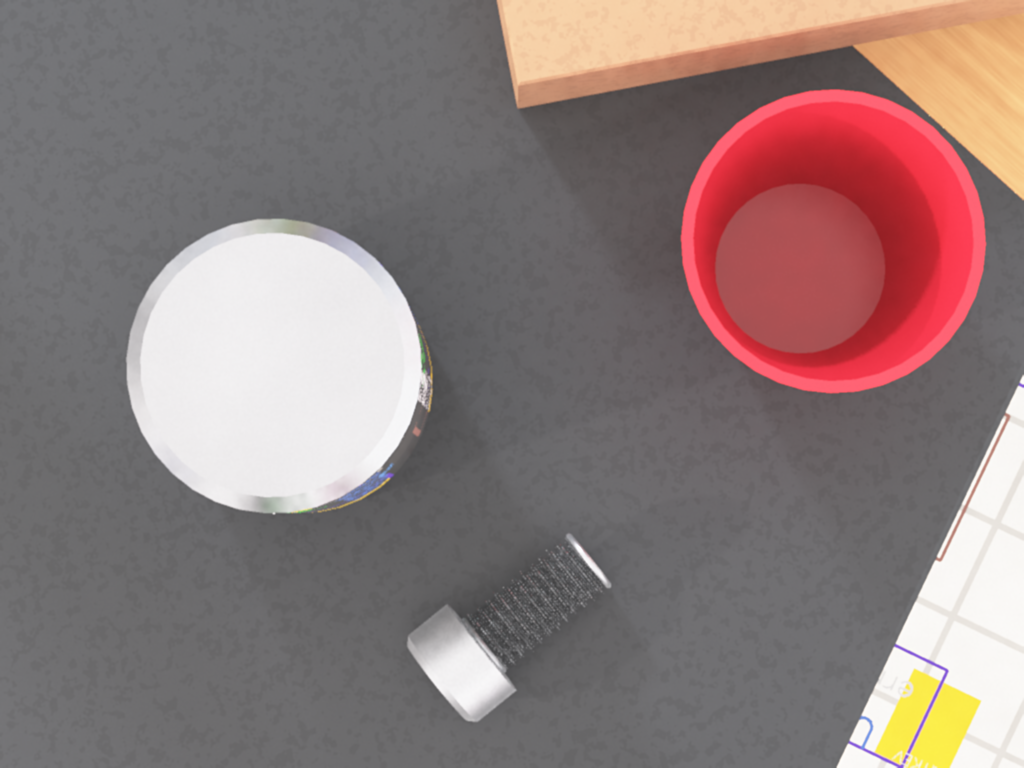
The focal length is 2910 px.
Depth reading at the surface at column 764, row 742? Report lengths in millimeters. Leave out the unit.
831

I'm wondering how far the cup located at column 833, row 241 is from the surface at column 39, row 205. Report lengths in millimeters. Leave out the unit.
229

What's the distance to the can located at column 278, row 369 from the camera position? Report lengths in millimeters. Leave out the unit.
725

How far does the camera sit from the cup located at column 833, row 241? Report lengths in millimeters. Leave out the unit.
833

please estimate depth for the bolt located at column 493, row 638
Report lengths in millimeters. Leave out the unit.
809

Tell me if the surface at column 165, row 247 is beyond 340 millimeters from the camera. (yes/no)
yes

